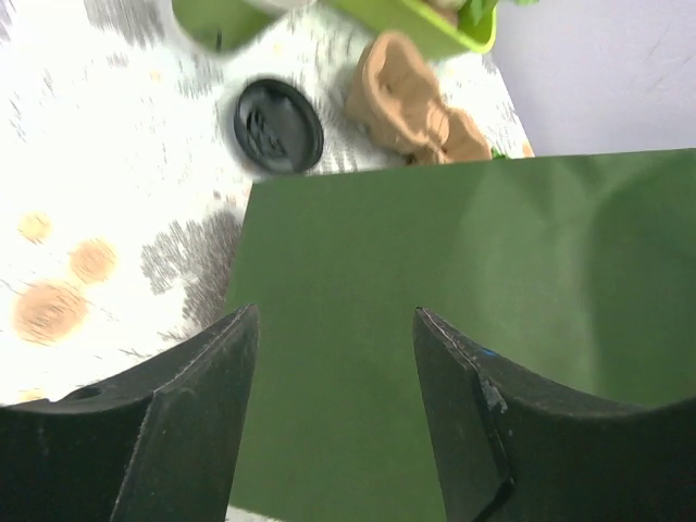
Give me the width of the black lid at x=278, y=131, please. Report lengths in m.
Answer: 0.089 m.
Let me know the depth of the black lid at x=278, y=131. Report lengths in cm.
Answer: 38.9 cm.
